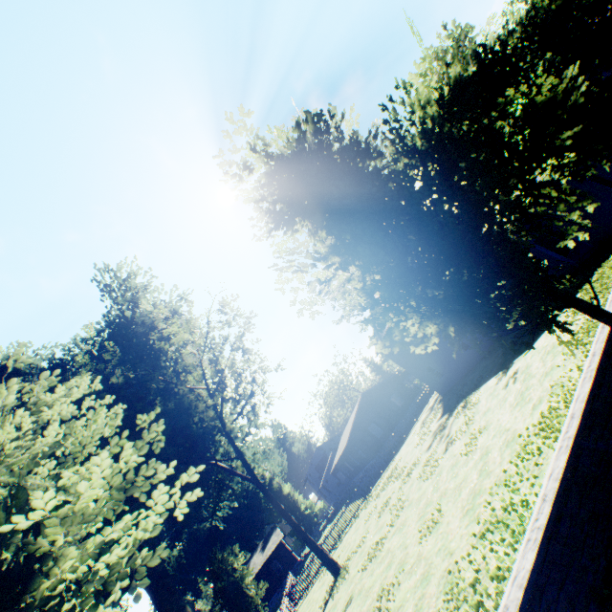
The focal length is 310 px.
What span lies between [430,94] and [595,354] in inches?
217

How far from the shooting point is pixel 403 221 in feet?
14.9

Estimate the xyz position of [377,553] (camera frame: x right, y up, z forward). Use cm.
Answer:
(321, -1113, 1378)

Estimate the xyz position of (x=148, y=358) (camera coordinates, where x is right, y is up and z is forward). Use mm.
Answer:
(-13607, -4508, 26469)

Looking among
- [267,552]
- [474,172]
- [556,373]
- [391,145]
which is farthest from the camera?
[267,552]

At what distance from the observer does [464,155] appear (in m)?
4.06

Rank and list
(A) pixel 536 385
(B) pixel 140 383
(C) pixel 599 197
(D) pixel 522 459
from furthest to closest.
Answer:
(B) pixel 140 383
(C) pixel 599 197
(A) pixel 536 385
(D) pixel 522 459

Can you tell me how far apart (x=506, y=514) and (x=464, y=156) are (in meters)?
7.36

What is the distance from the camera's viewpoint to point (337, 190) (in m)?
4.05

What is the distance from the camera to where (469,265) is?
388 cm

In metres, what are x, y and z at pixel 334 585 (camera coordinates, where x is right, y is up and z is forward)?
(1.57, -15.61, 17.08)

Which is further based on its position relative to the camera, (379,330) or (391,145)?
(391,145)

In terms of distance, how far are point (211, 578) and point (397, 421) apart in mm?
24552

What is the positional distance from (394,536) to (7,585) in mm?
15091

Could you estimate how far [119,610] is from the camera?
2.31m

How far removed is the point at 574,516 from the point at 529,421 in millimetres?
5140

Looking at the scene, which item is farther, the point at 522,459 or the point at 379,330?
the point at 522,459

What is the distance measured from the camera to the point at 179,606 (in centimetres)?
2570

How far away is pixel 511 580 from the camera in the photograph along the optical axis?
3854mm

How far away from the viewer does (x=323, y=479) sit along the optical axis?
178 feet

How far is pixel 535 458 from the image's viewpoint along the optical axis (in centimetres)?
707

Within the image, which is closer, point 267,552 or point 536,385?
point 536,385

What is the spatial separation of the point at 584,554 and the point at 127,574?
17.7 feet
